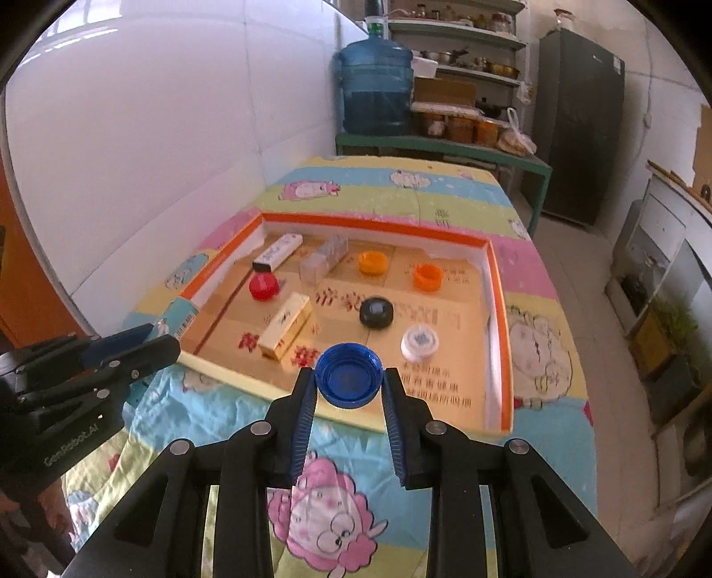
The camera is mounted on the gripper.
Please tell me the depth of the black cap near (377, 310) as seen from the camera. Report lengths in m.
0.234 meters

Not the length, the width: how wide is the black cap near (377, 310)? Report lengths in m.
0.029 meters

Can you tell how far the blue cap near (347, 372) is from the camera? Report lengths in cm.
12.5 centimeters

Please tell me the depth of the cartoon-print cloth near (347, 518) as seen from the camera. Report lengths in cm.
13.2 centimeters

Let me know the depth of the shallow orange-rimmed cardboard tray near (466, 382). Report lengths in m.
0.198 meters

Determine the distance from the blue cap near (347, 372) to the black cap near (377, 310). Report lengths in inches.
4.5 inches

